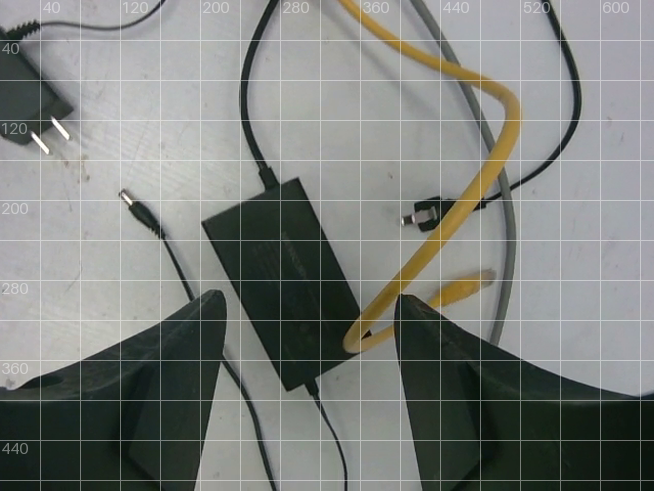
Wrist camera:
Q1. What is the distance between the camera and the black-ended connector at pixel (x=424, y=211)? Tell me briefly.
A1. Estimated at 27.5 centimetres.

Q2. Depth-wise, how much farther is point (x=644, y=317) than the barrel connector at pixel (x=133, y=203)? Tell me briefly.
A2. Looks like 9.1 centimetres.

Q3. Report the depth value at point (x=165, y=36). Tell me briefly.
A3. Looks like 25.2 centimetres.

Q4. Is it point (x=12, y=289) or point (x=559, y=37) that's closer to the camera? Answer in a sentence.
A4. The nearer one is point (x=12, y=289).

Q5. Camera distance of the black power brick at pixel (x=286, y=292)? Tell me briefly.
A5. 24.0 centimetres from the camera.

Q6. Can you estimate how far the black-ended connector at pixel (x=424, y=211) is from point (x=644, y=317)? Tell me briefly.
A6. About 20.9 centimetres.

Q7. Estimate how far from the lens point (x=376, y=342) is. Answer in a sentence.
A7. It's about 26.5 centimetres away.

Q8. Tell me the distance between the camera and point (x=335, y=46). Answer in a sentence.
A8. Point (x=335, y=46) sits about 27.4 centimetres away.

